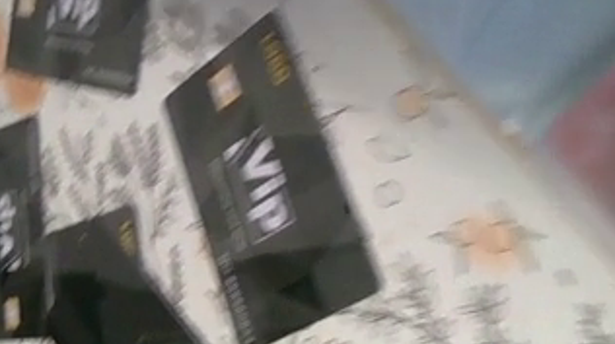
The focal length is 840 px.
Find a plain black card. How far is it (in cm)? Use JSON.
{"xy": [4, 154], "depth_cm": 33.6}
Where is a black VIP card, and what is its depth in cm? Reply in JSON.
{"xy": [279, 224], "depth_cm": 23.4}
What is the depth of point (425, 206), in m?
0.202
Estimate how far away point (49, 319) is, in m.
0.310
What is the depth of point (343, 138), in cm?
21.9
